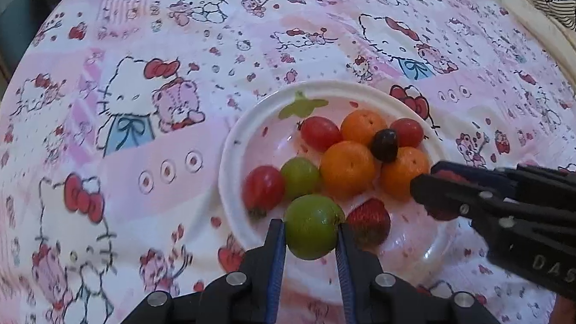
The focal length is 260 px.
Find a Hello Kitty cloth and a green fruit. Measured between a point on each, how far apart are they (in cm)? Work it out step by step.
Hello Kitty cloth: pixel (126, 96), depth: about 20.7 cm
Green fruit: pixel (313, 217), depth: about 11.6 cm
Offset in the image plane: about 20.2 cm
Depth offset = 20.7 - 11.6 = 9.1 cm
Total distance = sqrt(offset in the image plane^2 + depth offset^2) = sqrt(20.2^2 + 9.1^2) = 22.2 cm
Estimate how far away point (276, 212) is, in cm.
19.0
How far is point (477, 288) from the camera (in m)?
0.17
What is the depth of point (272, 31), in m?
0.30
